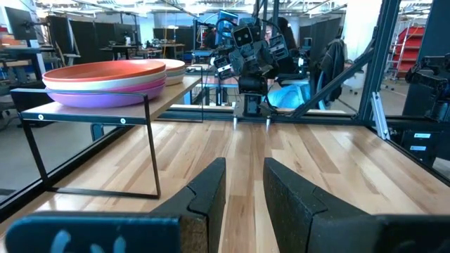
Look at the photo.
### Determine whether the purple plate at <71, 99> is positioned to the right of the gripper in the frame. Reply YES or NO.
NO

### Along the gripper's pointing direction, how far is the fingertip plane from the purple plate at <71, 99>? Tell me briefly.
Still 0.229 m.

